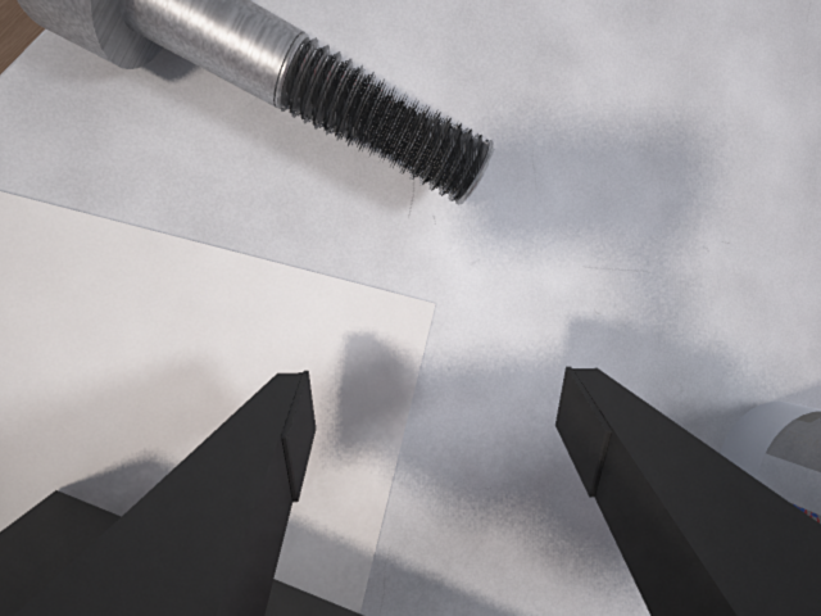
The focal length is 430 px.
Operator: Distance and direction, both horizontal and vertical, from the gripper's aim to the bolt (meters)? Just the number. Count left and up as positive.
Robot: 0.038, 0.071
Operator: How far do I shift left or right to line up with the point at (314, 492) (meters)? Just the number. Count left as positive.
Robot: 0.035
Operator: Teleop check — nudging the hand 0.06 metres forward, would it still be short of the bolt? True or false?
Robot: false
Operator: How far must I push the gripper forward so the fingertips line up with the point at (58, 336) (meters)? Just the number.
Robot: 0.018
